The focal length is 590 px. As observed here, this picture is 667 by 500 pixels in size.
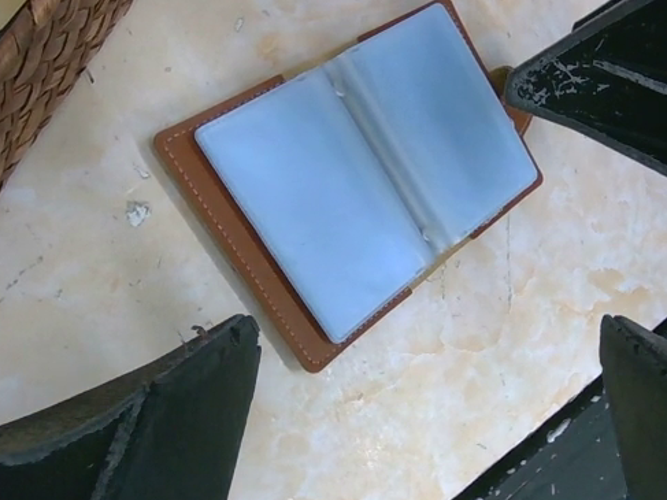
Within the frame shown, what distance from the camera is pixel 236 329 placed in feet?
0.46

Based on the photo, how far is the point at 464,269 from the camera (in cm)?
27.4

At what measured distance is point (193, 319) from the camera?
0.730ft

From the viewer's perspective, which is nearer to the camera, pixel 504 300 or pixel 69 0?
pixel 69 0

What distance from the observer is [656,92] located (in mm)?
168

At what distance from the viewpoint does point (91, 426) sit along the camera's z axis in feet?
0.28

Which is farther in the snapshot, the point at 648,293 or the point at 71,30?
the point at 648,293

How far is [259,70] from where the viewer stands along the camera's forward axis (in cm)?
24.3

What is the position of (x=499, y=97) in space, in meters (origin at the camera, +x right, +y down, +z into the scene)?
(0.082, -0.076, 0.285)

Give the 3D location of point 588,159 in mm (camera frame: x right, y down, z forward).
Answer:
(144, -51, 317)

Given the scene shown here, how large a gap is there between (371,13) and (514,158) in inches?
3.68

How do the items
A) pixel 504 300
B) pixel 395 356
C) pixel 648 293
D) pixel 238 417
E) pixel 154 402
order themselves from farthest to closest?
pixel 648 293
pixel 504 300
pixel 395 356
pixel 238 417
pixel 154 402

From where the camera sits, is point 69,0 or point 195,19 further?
point 195,19

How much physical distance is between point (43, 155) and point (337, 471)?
0.16 metres

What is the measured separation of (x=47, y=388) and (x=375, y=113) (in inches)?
6.15

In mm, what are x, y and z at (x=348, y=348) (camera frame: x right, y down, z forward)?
(7, 41, 245)

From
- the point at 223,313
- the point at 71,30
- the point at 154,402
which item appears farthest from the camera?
the point at 223,313

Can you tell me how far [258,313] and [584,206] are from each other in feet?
0.63

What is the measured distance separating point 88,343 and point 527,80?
0.568ft

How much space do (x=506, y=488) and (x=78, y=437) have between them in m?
0.24

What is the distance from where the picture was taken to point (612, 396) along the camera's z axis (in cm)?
12.9

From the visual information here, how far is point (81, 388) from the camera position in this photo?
20.6 cm

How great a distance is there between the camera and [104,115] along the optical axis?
218mm
